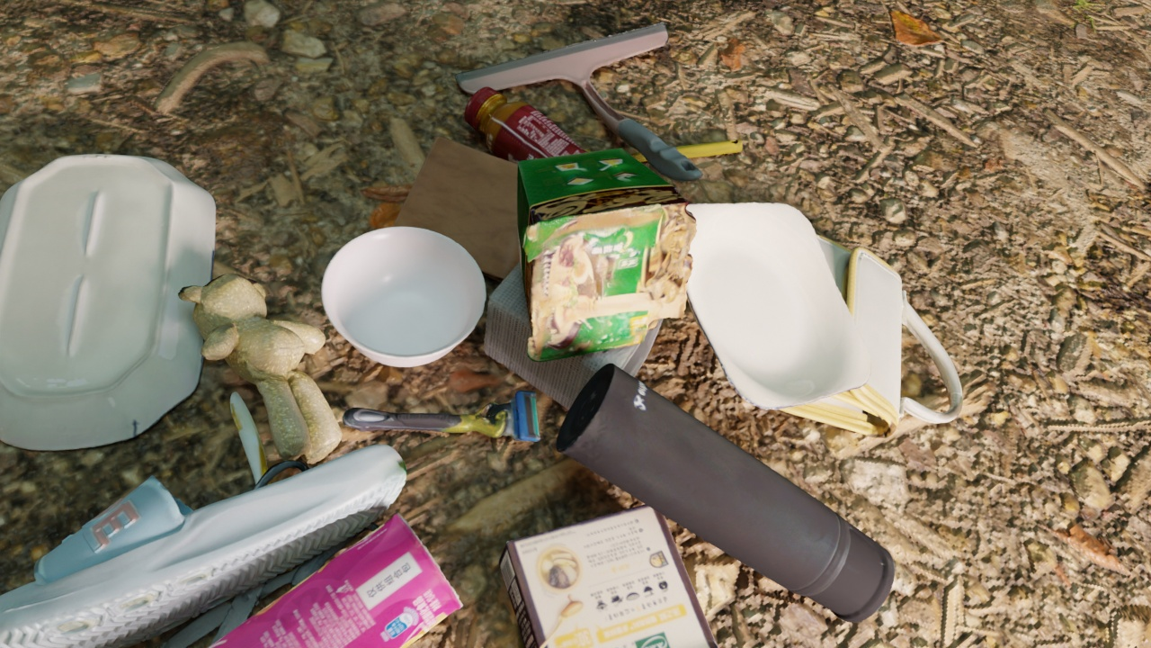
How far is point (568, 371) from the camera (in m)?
0.590
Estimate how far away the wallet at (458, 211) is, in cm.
70.6
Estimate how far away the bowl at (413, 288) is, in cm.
62.8
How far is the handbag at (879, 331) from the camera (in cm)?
70.8
